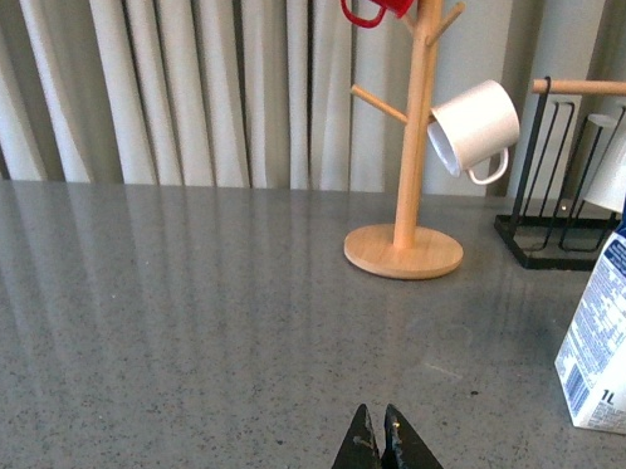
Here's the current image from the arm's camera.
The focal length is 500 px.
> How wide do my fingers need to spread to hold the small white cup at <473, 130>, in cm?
8.0 cm.
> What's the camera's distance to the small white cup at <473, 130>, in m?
0.456 m.
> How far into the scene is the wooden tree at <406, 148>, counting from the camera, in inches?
19.0 in.
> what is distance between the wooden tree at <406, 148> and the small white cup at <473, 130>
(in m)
0.063 m.
